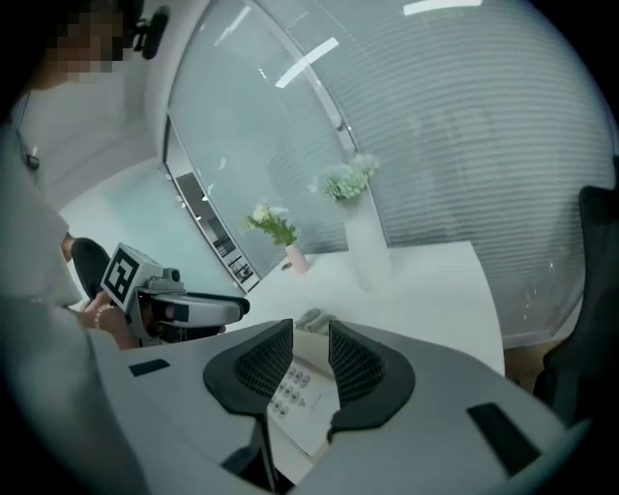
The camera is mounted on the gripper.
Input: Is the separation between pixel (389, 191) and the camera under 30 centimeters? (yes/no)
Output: no
